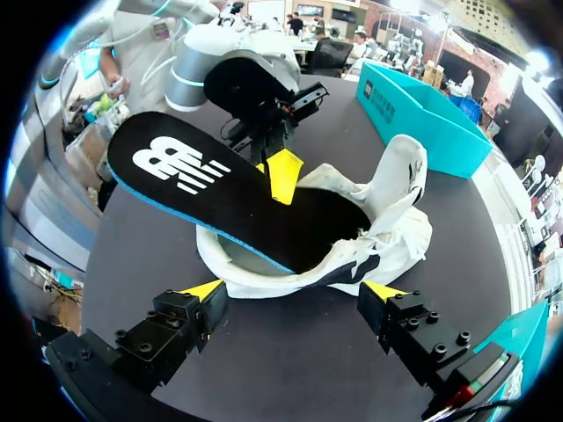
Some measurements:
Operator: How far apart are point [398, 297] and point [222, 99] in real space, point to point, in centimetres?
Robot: Approximately 21.4 centimetres
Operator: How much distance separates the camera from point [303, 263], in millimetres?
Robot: Approximately 146 millimetres
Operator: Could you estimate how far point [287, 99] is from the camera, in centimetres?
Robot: Approximately 16.2 centimetres
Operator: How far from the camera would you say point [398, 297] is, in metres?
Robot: Approximately 0.070 metres
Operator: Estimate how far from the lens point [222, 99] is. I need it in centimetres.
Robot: Approximately 15.2 centimetres
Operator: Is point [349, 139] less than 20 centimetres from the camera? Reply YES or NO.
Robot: NO
